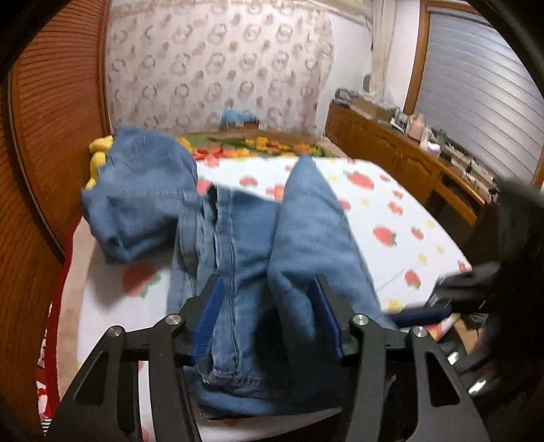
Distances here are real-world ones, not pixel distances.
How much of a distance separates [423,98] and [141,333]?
92.15 inches

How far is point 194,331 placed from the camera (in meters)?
0.070

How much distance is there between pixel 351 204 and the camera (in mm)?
378

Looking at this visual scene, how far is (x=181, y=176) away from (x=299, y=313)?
222mm

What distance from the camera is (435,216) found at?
1.288 metres

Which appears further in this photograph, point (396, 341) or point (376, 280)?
point (376, 280)

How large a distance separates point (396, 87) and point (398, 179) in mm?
1091

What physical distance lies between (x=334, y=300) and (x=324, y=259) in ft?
0.132

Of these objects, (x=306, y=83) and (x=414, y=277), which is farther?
(x=306, y=83)

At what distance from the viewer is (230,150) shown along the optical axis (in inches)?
45.72

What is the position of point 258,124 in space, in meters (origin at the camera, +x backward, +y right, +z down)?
(-1.848, -0.075, -1.002)

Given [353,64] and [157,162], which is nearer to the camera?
[157,162]

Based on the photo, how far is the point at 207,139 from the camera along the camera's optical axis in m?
1.252

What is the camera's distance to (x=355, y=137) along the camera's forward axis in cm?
177.1

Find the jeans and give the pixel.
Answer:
(245, 238)

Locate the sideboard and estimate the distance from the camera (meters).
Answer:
(408,153), 1.247 meters

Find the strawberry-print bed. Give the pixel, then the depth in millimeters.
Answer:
(391, 211), 387 millimeters

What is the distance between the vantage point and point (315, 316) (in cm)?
10.2

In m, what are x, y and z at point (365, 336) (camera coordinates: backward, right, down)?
(-0.064, 0.036, 0.039)

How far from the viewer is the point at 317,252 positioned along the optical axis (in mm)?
133
